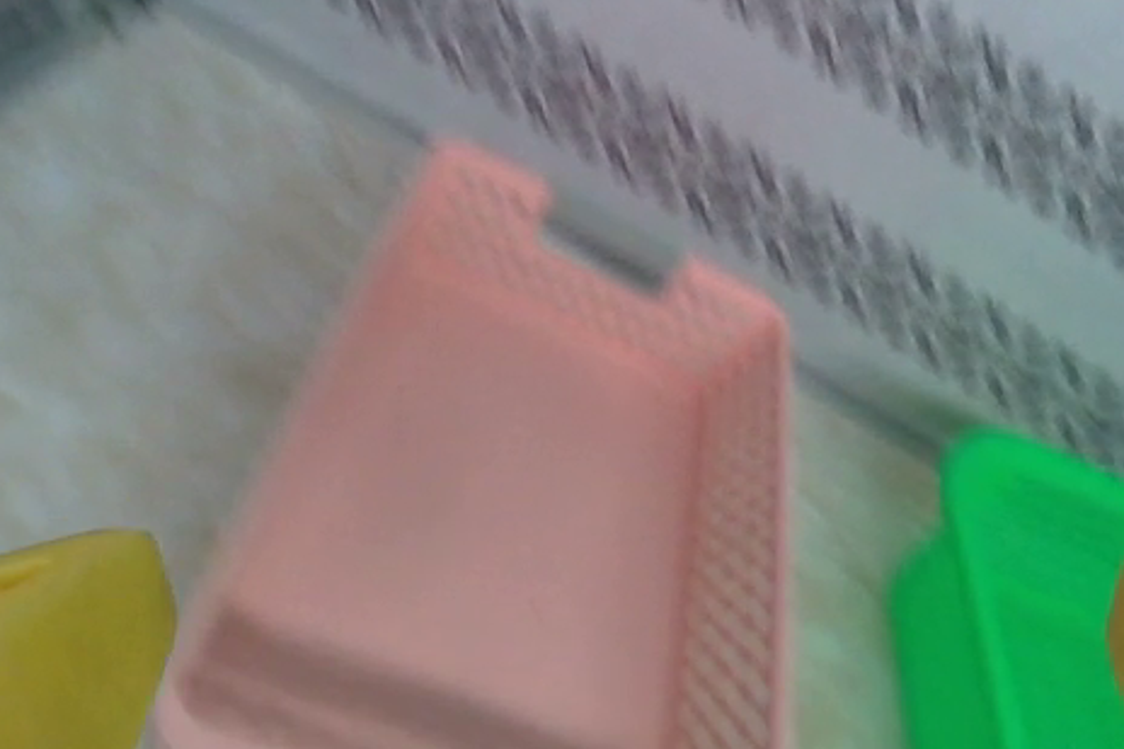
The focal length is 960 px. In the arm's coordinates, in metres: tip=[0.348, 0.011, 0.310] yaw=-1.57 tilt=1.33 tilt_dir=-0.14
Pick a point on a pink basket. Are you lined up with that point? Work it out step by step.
Pink basket: at (495, 587)
Spot straight below the gripper: below the picture
Gap right in the picture ≈ 0.094 m
Gap up in the picture ≈ 0.157 m
Picture right, in the arm's axes = (cos(yaw), sin(yaw)) = (cos(-1.57), sin(-1.57)) = (0.001, -1.000)
Picture up, in the arm's axes = (-sin(yaw), cos(yaw)) = (1.000, 0.001)
Move = gap right · picture right + gap up · picture up = 0.094 · (0.001, -1.000) + 0.157 · (1.000, 0.001) = (0.157, -0.094) m
Goal = tip + move = (0.348, 0.011) + (0.157, -0.094) = (0.505, -0.083) m
Length of the move = √(0.157² + (-0.094)²) = 0.183 m
Lined up (within 0.02 m)? 0.183 ≥ 0.02, so no
